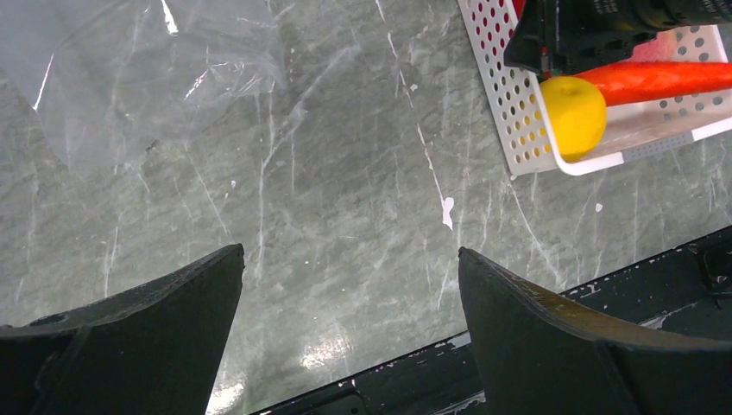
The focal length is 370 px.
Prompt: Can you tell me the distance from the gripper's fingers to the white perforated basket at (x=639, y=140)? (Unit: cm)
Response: 33.0

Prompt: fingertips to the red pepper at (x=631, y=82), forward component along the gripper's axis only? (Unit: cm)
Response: 22.2

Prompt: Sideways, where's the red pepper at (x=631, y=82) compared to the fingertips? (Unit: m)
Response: 0.246 right

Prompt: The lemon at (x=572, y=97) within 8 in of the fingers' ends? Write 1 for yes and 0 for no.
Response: 0

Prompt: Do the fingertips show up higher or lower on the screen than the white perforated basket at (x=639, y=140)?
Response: lower

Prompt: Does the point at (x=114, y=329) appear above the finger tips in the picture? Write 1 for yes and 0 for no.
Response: 0

